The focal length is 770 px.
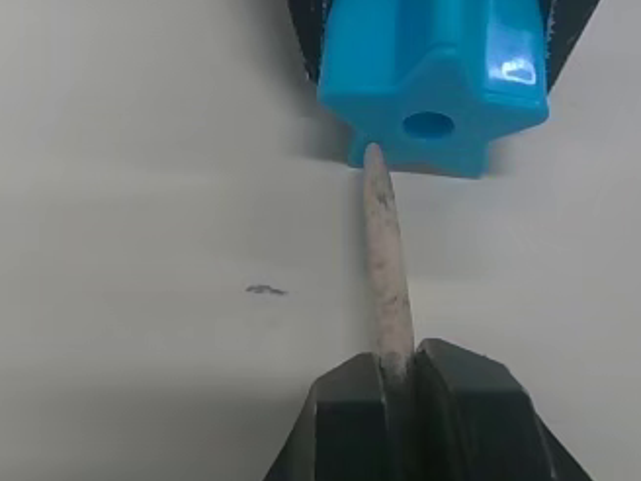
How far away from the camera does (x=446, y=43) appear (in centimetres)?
10.1

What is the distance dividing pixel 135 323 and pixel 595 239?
0.073m

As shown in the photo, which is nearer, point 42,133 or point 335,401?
point 335,401

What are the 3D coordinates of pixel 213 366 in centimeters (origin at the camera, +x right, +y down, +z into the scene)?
(-1.6, 1.9, 11.2)

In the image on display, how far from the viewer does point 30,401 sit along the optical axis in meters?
0.110

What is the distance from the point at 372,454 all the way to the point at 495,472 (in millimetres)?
11

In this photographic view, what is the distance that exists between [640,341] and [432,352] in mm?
42

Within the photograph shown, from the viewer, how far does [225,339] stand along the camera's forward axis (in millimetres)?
114

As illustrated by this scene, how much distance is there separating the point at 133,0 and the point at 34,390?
69mm

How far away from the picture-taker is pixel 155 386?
0.111m

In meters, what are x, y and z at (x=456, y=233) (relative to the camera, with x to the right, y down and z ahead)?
(0.021, -0.001, 0.121)

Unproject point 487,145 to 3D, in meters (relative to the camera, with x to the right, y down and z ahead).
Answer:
(0.027, -0.015, 0.128)

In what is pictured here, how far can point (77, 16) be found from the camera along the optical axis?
135 millimetres

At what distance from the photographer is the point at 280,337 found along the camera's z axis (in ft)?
0.375

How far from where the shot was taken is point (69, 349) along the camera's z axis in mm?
113

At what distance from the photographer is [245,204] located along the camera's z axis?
4.83 inches

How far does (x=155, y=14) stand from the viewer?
136mm

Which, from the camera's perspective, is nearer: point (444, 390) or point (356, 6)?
point (444, 390)

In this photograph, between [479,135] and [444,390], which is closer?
[444,390]

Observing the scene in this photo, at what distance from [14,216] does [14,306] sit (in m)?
0.015
